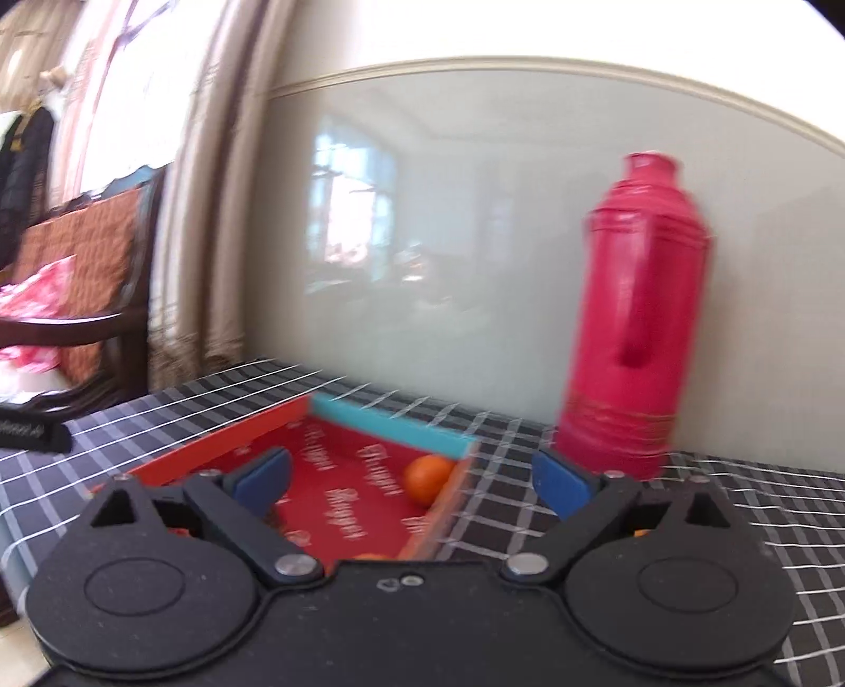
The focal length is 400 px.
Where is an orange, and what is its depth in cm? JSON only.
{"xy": [426, 475], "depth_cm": 29.2}
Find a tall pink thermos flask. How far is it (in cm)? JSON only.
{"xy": [649, 239], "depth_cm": 29.0}
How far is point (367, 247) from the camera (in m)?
0.59
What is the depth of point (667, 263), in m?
0.31
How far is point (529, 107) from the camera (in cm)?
46.7
